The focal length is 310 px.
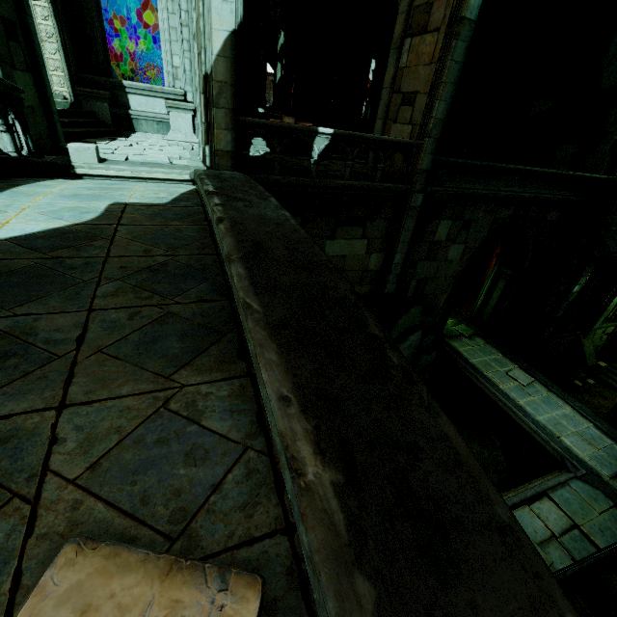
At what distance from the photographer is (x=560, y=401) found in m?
12.1

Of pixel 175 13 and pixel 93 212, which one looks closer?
pixel 93 212

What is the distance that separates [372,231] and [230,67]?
18.9 ft

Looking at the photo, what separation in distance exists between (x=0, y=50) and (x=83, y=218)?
17.9 feet

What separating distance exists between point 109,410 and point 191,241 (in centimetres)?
199

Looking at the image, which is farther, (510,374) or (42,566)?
(510,374)

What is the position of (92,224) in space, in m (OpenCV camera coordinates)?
(-2.20, -0.86, 3.13)

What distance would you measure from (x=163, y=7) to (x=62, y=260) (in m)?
12.1

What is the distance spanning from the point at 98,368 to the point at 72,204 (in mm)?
2903

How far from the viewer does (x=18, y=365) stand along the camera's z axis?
5.32 feet

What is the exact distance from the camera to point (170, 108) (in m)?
10.7

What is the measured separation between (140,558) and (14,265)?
2.40 meters

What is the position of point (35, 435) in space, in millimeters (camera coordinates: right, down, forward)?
(-1206, 559, 1361)

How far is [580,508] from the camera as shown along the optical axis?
8.55m

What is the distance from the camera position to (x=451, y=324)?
16172 mm

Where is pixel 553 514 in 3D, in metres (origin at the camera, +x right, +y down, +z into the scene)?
(6.62, 5.56, 8.33)

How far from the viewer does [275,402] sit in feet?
4.42

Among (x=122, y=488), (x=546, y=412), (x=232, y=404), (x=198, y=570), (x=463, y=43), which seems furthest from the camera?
(x=546, y=412)

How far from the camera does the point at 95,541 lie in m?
1.08

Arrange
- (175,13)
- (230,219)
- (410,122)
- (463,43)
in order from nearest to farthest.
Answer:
(230,219)
(463,43)
(410,122)
(175,13)

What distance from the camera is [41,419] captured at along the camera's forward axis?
4.65ft

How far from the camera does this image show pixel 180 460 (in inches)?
54.5
